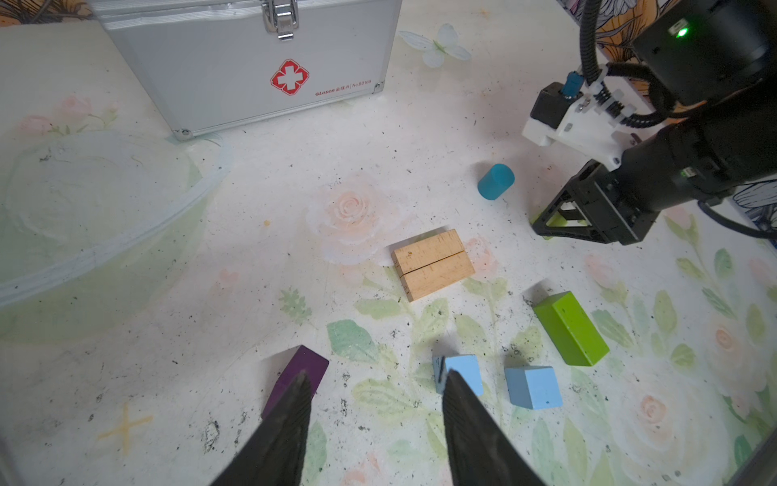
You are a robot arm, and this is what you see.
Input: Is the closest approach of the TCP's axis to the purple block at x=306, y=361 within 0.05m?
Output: No.
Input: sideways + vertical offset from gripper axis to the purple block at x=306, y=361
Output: Left by 2.3in; down by 4.1in.
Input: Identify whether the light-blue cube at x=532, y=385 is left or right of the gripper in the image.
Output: Right.
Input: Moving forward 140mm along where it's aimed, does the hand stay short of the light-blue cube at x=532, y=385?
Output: No.
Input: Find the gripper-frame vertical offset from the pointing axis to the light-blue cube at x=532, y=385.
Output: Down by 5.1in.
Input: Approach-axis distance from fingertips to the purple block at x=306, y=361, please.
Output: 3.9in.
